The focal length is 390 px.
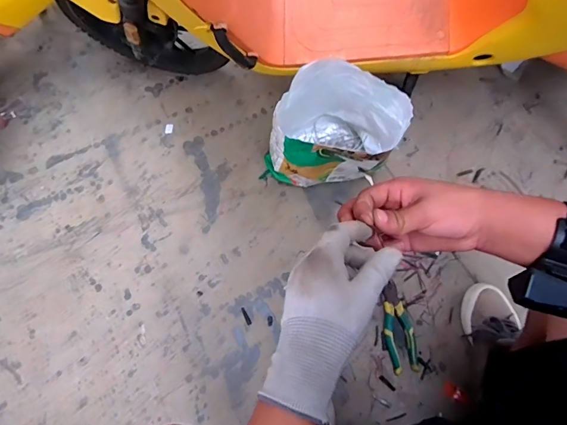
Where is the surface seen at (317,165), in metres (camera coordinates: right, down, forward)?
(0.070, -0.096, 0.791)

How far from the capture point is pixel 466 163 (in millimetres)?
977

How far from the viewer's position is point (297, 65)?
0.774 m

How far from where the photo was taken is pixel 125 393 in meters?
0.769

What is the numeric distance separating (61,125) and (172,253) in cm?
45.5

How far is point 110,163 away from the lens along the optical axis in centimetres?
95.1

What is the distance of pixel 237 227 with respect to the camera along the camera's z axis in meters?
0.894

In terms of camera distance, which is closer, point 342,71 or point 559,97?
point 342,71

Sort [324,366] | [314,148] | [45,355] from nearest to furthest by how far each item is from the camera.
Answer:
[324,366], [314,148], [45,355]

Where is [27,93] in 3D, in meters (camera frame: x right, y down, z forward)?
(-0.669, -0.312, 1.018)

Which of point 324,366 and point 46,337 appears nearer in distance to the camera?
point 324,366

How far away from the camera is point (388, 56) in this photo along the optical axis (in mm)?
790

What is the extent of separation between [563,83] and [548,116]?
116 mm

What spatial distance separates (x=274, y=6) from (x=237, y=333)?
65.8 centimetres

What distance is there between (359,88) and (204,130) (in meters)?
0.409

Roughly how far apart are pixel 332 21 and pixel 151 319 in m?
0.720

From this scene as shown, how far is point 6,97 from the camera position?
1.010 m

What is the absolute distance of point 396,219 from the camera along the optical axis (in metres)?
0.366

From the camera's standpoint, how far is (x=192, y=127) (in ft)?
3.248

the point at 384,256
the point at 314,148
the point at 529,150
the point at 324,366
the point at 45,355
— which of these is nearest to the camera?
the point at 324,366

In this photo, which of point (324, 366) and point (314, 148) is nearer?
point (324, 366)

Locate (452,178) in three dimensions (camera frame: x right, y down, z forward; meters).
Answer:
(0.422, -0.084, 0.970)

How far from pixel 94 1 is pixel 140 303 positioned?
1.989 feet
